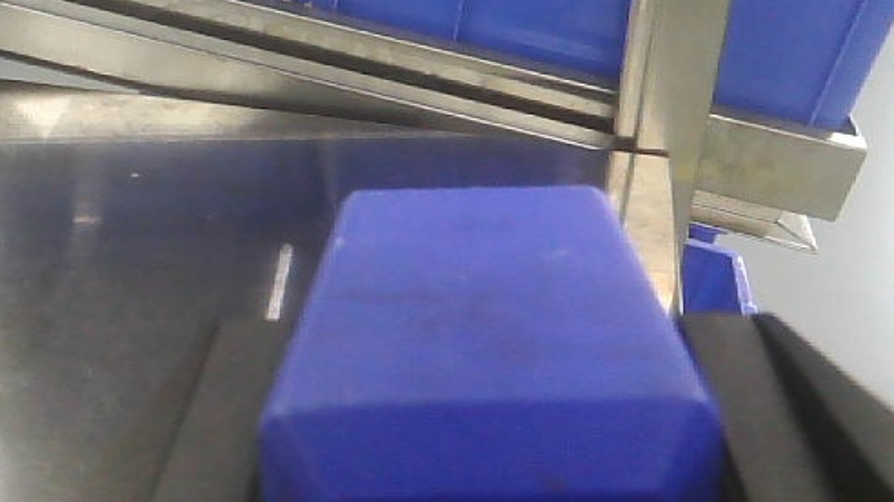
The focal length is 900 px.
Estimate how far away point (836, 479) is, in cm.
8.3
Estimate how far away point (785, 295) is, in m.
1.975
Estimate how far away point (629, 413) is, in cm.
7.9
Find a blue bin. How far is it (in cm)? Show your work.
Pixel: (489, 424)
Edges: (273, 392), (705, 392)
Size in pixels = 705 - 273 = 432 px
Actual size ≈ 3.9 cm
Distance from the camera = focal length × actual size / size in pixels = 900 × 3.9 / 432 = 8.1 cm
